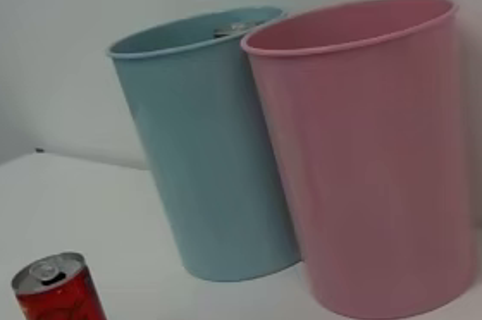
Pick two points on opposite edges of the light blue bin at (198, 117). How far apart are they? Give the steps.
True span: about 26.1 cm
Edges: (195, 18), (212, 279)
Apparent span = sqrt((212 - 195)^2 + (279 - 18)^2) = 262 px
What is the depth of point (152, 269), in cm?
68.7
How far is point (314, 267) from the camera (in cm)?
55.4
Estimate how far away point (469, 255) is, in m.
0.55
